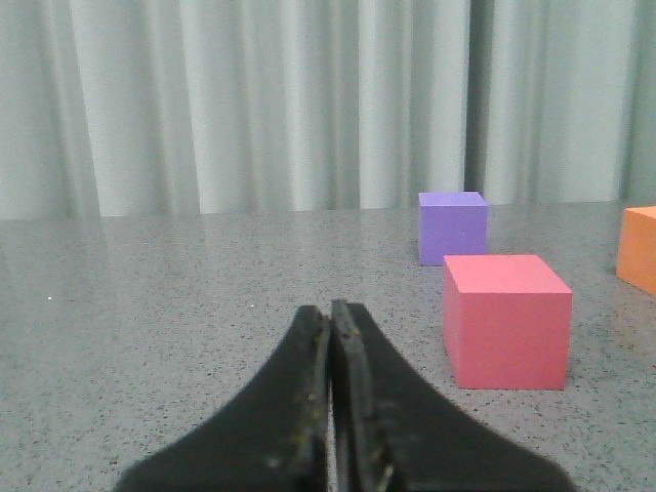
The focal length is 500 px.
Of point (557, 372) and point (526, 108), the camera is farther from point (526, 108).
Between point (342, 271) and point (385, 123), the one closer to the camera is point (342, 271).
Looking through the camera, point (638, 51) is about 26.2 in away.
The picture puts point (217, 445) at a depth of 2.5 in.
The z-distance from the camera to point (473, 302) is 11.0 in.
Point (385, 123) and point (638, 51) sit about 13.4 in from each other.
